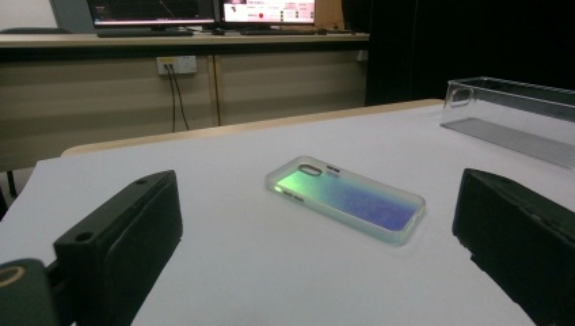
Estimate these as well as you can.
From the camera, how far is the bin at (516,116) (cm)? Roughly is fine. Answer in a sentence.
In this image, the depth of the bin at (516,116) is roughly 39 centimeters.
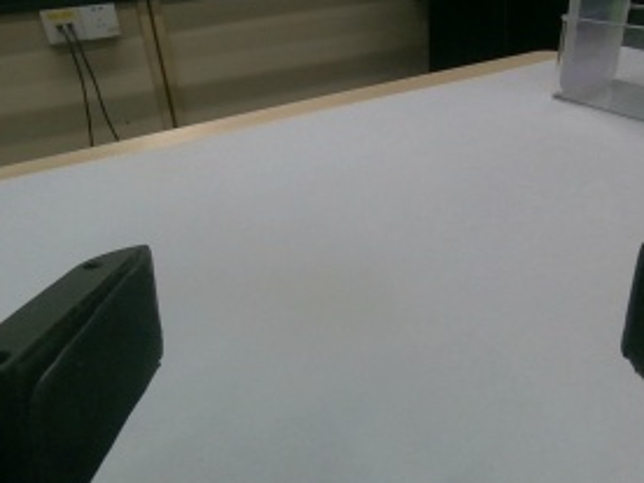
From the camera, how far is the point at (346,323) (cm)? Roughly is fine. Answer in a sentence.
In this image, the depth of the point at (346,323) is roughly 23 centimeters.
